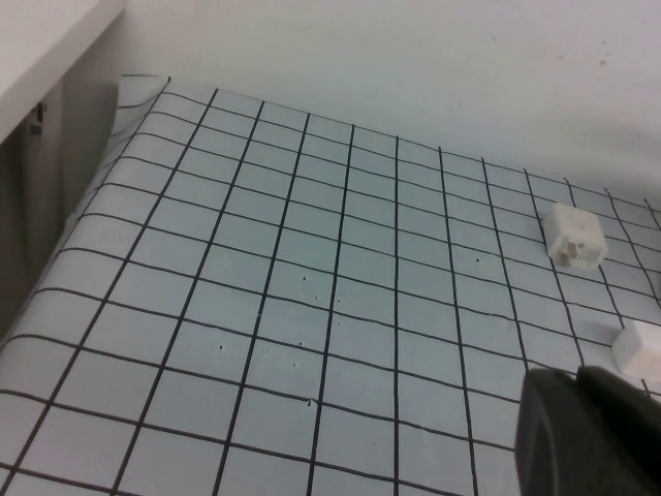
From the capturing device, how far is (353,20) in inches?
25.16

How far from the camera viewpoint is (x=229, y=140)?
0.615 m

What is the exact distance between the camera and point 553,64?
0.654 meters

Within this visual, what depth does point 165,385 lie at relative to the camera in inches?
14.80

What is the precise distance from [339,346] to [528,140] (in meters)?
0.400

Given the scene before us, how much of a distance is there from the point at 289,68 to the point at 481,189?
24.4 cm

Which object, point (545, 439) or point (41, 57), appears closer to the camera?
point (545, 439)

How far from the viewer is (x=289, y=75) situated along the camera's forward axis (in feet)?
2.235

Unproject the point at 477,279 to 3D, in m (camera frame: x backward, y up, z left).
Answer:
(-0.542, -0.020, -0.131)

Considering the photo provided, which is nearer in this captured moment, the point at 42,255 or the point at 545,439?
the point at 545,439

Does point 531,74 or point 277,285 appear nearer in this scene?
point 277,285

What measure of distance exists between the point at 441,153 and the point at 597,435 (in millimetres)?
648

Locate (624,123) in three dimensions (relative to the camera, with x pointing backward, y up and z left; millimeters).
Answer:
(-690, 146, -326)

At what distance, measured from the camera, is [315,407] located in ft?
1.283

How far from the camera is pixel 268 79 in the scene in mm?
686

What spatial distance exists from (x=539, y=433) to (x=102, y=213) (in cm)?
44.0

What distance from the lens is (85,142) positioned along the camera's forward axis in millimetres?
753
